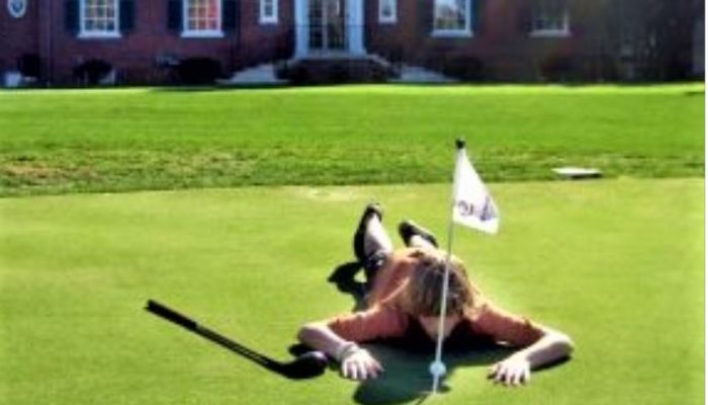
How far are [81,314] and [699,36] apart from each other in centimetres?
2959

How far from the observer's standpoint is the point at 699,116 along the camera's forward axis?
2020cm

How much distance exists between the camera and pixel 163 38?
38219 millimetres

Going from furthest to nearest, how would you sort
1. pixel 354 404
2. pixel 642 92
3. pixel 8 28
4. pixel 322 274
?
1. pixel 8 28
2. pixel 642 92
3. pixel 322 274
4. pixel 354 404

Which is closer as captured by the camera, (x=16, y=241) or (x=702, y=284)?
(x=702, y=284)

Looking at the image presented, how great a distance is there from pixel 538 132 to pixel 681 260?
10.8 meters

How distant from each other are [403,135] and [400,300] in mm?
12309

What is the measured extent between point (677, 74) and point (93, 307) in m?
31.3

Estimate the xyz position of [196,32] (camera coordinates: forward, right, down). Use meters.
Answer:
(38.28, -4.11, -4.42)

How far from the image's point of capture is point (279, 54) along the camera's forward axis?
126ft

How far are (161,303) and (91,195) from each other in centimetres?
494

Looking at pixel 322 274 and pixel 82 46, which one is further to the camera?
pixel 82 46

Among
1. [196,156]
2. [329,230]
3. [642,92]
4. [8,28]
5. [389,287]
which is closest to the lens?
[389,287]

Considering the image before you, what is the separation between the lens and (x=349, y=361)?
5.60 metres

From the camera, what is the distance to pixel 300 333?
6.02 meters

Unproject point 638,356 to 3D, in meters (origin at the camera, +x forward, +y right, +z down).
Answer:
(5.83, 1.13, 0.61)

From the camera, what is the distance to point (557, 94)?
26.1 m

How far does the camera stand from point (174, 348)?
234 inches

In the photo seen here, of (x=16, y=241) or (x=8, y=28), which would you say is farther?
(x=8, y=28)

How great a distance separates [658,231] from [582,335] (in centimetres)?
303

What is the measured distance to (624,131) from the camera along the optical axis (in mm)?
18891

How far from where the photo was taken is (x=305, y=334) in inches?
235

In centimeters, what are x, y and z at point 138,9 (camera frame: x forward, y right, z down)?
(3831, -564, -504)
